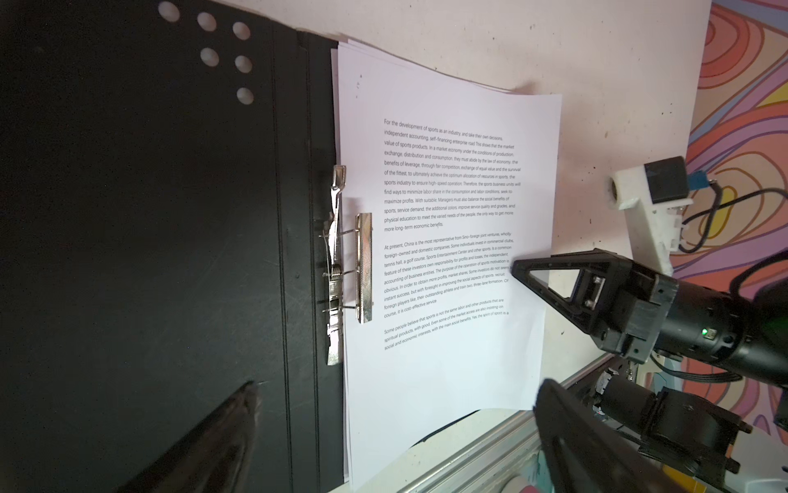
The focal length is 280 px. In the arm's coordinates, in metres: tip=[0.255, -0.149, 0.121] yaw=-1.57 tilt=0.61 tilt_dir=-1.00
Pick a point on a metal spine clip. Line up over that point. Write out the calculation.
Metal spine clip: at (332, 226)
Where the gripper would land: (310, 300)
Gap right in the image ≈ 0.016 m
Gap up in the image ≈ 0.046 m
Image right, in the arm's axes = (cos(yaw), sin(yaw)) = (cos(-1.57), sin(-1.57)) = (0.001, -1.000)
Image up, in the arm's axes = (-sin(yaw), cos(yaw)) = (1.000, 0.001)
Move = gap right × image right + gap up × image up = 0.016 × (0.001, -1.000) + 0.046 × (1.000, 0.001) = (0.046, -0.016) m
Target = tip + move = (0.255, -0.149) + (0.046, -0.016) = (0.301, -0.165) m
Distance to move = √(0.046² + (-0.016)²) = 0.049 m
Lined up to begin with (within 0.02 m)? 0.049 ≥ 0.02, so no
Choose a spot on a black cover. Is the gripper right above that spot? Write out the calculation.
Black cover: at (165, 189)
Where the gripper would land: (310, 300)
Gap right in the image ≈ -0.070 m
Gap up in the image ≈ 0.069 m
Image right, in the arm's axes = (cos(yaw), sin(yaw)) = (cos(-1.57), sin(-1.57)) = (0.001, -1.000)
Image up, in the arm's axes = (-sin(yaw), cos(yaw)) = (1.000, 0.001)
Move = gap right × image right + gap up × image up = -0.070 × (0.001, -1.000) + 0.069 × (1.000, 0.001) = (0.069, 0.070) m
Target = tip + move = (0.255, -0.149) + (0.069, 0.070) = (0.324, -0.079) m
Distance to move = √(0.069² + 0.070²) = 0.098 m
Lined up (within 0.02 m)? 0.098 ≥ 0.02, so no
